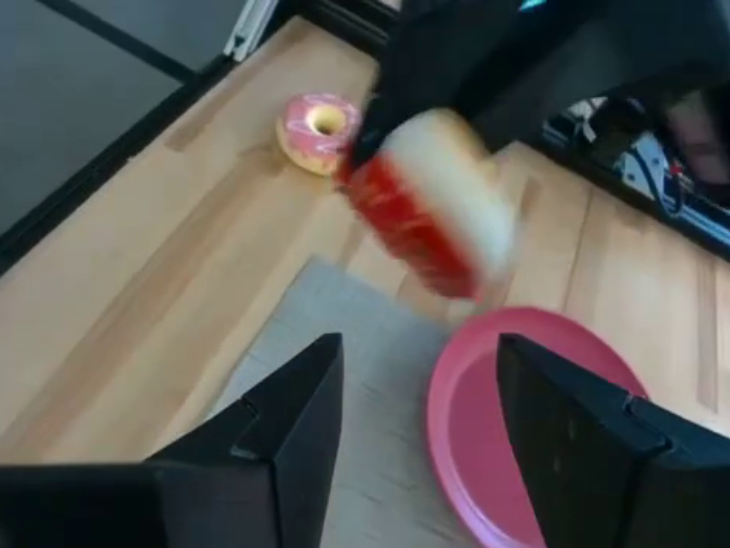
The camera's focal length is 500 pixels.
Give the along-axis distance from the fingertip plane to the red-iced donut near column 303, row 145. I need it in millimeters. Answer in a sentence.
For the fingertips to be even with the red-iced donut near column 303, row 145, the arm must advance 333 mm.

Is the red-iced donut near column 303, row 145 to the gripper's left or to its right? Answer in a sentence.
The lateral correction needed for the red-iced donut near column 303, row 145 is to the left.

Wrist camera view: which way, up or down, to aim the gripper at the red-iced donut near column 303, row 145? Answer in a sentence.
In the gripper's camera frame, the direction toward the red-iced donut near column 303, row 145 is up.

